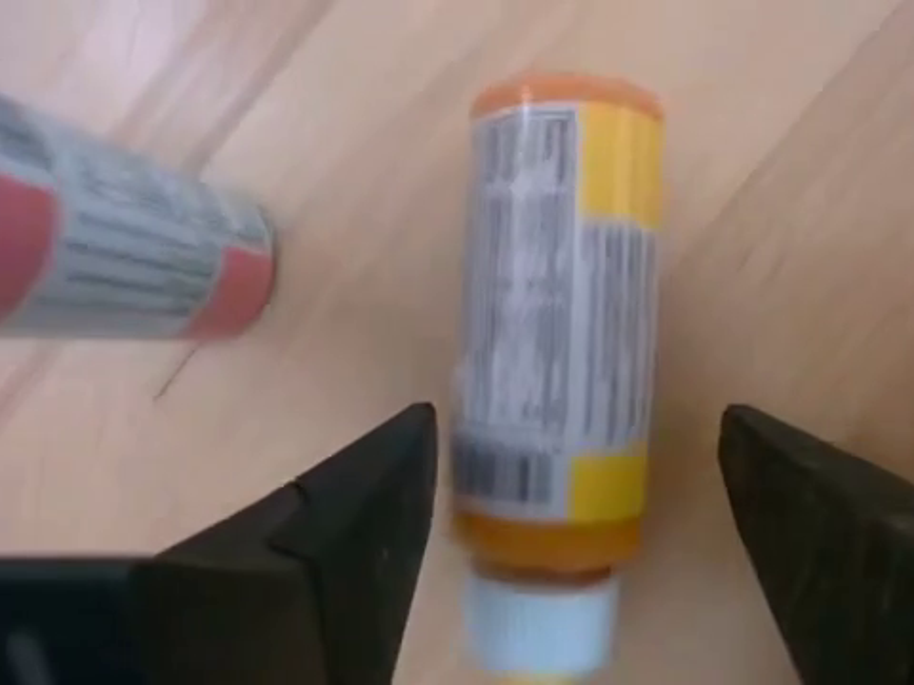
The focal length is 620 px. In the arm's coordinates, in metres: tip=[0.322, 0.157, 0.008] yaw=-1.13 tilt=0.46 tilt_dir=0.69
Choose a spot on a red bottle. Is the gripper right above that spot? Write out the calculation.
Red bottle: at (86, 227)
Where the gripper would land: (571, 445)
Error right in the picture ≈ -0.067 m
Error up in the picture ≈ 0.033 m
Picture right, in the arm's axes = (cos(yaw), sin(yaw)) = (cos(-1.13), sin(-1.13)) = (0.427, -0.904)
Picture up, in the arm's axes = (-sin(yaw), cos(yaw)) = (0.904, 0.427)
Move = error right * picture right + error up * picture up = -0.067 * (0.427, -0.904) + 0.033 * (0.904, 0.427) = (0.001, 0.075) m
New position = tip + move = (0.322, 0.157) + (0.001, 0.075) = (0.323, 0.232) m
Distance to move = sqrt(0.001^2 + 0.075^2) = 0.075 m
Lined up (within 0.02 m)? 0.075 >= 0.02, so no
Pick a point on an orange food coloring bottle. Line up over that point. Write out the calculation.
Orange food coloring bottle: at (553, 313)
Where the gripper would land: (571, 445)
Error right in the picture ≈ -0.002 m
Error up in the picture ≈ 0.022 m
Picture right, in the arm's axes = (cos(yaw), sin(yaw)) = (cos(-1.13), sin(-1.13)) = (0.427, -0.904)
Picture up, in the arm's axes = (-sin(yaw), cos(yaw)) = (0.904, 0.427)
Move = error right * picture right + error up * picture up = -0.002 * (0.427, -0.904) + 0.022 * (0.904, 0.427) = (0.019, 0.011) m
New position = tip + move = (0.322, 0.157) + (0.019, 0.011) = (0.341, 0.168) m
Distance to move = sqrt(0.019^2 + 0.011^2) = 0.022 m
Lined up before the move (within 0.02 m)? 0.022 >= 0.02, so no
